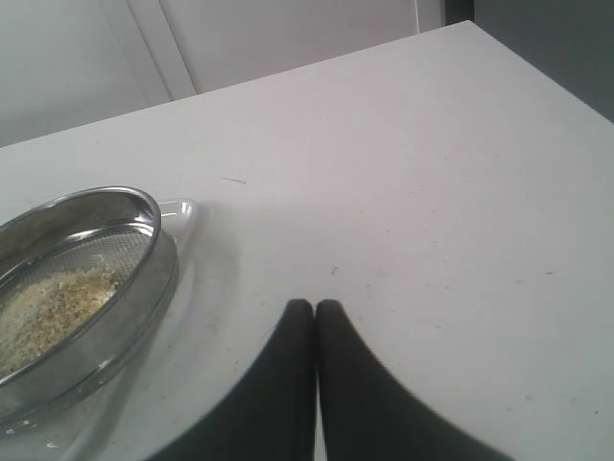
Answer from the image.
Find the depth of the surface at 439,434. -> Looks like 6.2 cm.
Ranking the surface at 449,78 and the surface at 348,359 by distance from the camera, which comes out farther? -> The surface at 449,78 is more distant.
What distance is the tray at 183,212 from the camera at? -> 45.2 cm, roughly.
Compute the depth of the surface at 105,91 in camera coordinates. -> I'd say 100.6 cm.
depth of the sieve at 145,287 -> Roughly 31.7 cm from the viewpoint.
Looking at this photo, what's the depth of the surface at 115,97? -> 101.6 cm, roughly.
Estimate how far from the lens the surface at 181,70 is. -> The depth is 100.0 cm.
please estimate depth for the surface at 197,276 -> Its depth is about 38.9 cm.
